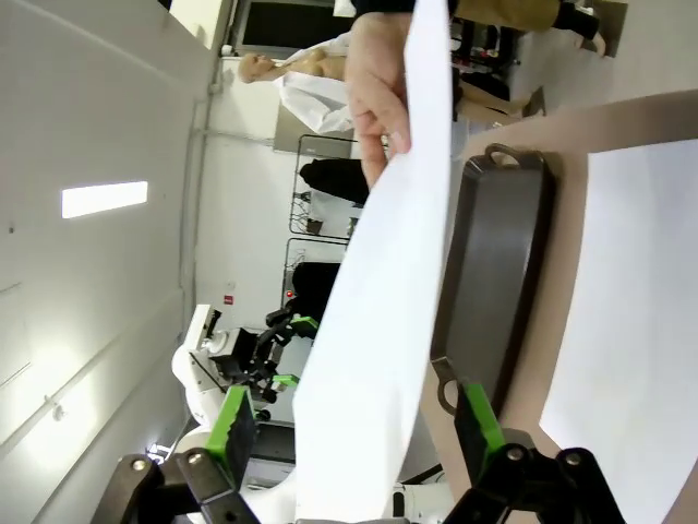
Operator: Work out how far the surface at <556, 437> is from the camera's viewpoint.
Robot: 1.1 ft
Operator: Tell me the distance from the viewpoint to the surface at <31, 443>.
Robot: 5.2 ft
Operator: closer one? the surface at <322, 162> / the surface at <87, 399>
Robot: the surface at <87, 399>
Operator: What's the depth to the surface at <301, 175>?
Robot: 12.6 ft
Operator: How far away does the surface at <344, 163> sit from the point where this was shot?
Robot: 12.7 ft
